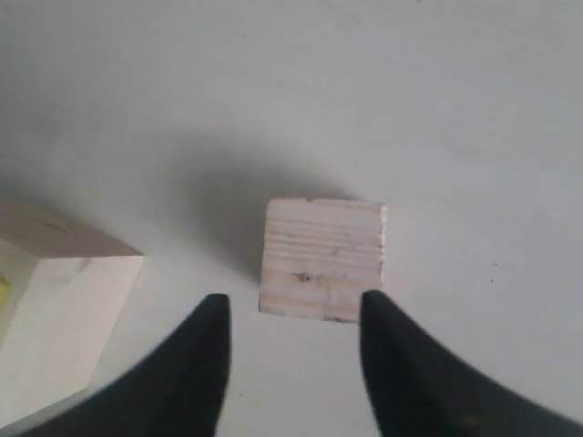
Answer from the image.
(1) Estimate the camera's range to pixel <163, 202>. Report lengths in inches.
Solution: approximately 9.9 inches
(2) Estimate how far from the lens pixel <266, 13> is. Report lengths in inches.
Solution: approximately 10.0 inches
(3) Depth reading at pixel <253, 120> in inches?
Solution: approximately 9.7 inches
